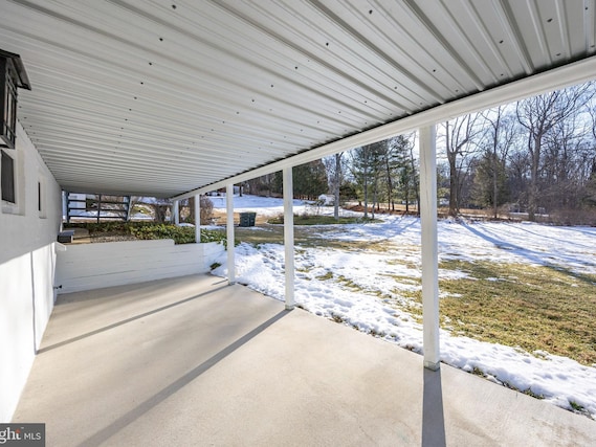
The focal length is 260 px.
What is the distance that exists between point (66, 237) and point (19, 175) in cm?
344

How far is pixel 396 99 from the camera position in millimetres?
1782

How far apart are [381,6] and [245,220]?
12.5 m

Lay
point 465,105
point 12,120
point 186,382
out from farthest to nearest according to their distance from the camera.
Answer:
1. point 186,382
2. point 465,105
3. point 12,120

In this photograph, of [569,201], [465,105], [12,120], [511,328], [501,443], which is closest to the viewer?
[12,120]

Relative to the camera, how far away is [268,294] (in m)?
4.35

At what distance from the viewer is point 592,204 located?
7.25m

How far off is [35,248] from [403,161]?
15.2m

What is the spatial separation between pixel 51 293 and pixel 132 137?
2918 mm

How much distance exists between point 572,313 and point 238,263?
5.68 m

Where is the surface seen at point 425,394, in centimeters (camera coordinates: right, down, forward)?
(93, 123, 184)

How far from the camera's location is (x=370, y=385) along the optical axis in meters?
1.97

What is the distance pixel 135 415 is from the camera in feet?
5.79

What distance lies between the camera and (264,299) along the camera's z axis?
4.08 m

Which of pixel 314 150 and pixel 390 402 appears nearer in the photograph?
pixel 390 402

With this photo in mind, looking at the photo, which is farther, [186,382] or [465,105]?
[186,382]

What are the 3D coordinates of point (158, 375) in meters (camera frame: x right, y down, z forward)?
(-1.15, 1.27, 2.21)

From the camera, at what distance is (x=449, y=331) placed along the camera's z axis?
9.25 ft

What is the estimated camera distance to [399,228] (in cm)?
1134

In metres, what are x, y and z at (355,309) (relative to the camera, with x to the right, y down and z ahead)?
(0.79, 1.15, 3.46)

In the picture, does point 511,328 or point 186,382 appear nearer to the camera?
point 186,382

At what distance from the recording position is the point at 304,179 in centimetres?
1767

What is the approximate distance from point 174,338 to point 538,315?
437cm
